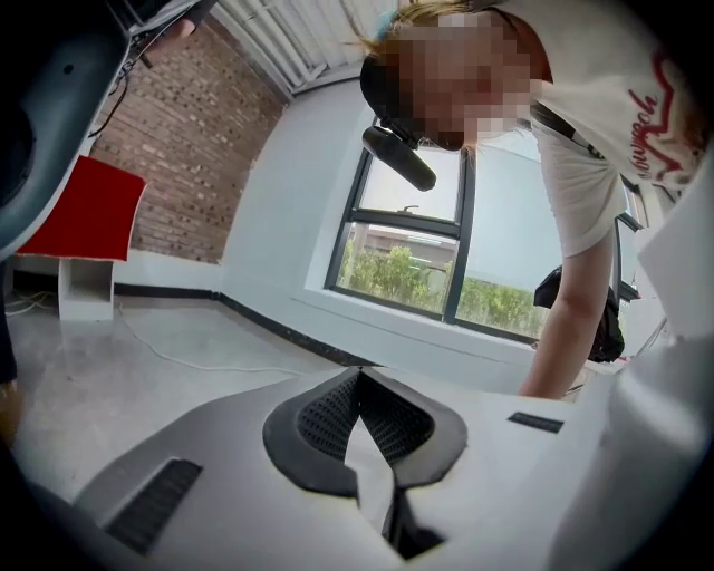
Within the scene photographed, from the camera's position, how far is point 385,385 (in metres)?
0.084

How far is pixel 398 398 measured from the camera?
0.074 metres

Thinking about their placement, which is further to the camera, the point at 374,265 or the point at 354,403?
the point at 374,265

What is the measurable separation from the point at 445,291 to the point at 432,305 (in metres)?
0.139

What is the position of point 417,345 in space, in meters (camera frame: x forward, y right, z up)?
(0.847, 0.306, -0.338)

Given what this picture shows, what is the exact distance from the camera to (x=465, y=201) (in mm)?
1079

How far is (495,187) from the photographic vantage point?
104.2 centimetres

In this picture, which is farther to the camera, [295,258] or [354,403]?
[295,258]

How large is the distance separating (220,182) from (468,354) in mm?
2394

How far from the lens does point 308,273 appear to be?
1084 mm

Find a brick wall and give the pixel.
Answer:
(190,156)

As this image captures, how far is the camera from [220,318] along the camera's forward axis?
104.5 cm

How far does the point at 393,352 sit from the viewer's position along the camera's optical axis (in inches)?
34.57

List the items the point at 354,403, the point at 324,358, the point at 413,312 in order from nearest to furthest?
the point at 354,403
the point at 324,358
the point at 413,312

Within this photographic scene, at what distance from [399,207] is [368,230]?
31.5 cm

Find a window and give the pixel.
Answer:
(407, 262)

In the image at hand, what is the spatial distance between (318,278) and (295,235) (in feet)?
1.162

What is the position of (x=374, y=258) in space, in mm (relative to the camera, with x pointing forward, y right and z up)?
(1346, 109, 200)

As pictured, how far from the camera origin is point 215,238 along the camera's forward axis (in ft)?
4.371
